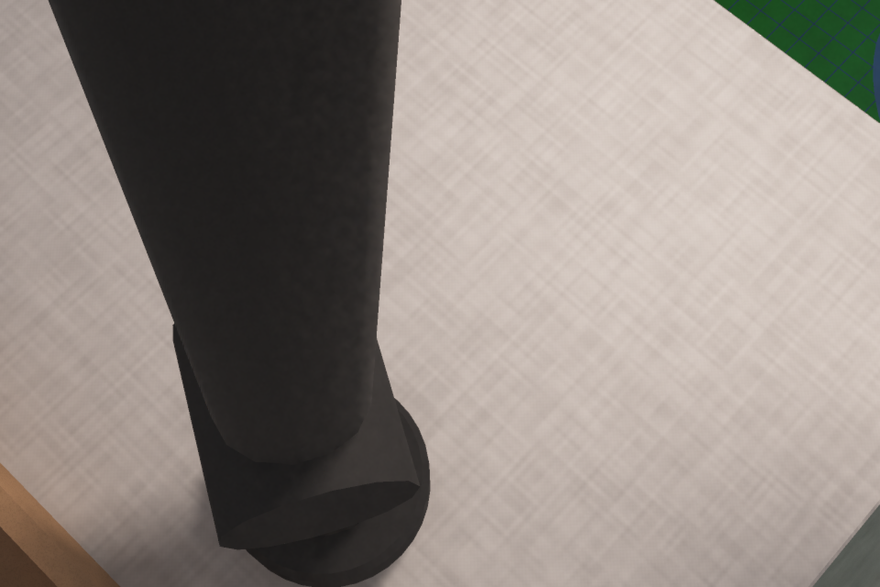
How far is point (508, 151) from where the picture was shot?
0.756m

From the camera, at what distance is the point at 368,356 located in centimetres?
41.1

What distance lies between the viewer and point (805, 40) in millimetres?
1659

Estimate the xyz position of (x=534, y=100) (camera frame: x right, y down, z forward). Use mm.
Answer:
(63, -128, 769)

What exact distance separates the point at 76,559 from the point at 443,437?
216 millimetres

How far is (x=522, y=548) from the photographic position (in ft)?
2.187

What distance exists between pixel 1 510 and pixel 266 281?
38.0 cm

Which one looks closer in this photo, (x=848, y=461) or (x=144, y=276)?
(x=848, y=461)

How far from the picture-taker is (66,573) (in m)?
0.590

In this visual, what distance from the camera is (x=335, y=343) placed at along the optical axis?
0.354m

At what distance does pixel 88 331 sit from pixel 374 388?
0.286 meters

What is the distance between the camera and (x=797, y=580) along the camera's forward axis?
25.95 inches

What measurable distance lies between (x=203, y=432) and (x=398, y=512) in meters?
0.176

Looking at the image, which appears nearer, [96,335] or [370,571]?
[370,571]

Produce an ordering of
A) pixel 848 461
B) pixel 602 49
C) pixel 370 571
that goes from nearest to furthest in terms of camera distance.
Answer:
1. pixel 370 571
2. pixel 848 461
3. pixel 602 49

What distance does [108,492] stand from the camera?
680 mm

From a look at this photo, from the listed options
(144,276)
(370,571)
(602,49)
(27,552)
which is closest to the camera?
(27,552)

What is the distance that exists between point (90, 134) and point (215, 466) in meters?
0.355

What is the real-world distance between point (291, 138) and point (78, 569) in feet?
1.408

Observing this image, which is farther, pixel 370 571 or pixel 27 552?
pixel 370 571

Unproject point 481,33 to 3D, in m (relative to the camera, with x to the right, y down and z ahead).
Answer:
(0.028, -0.177, 0.787)

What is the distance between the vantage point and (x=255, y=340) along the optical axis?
0.331 metres

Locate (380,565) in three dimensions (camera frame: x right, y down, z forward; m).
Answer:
(-0.033, 0.150, 0.638)
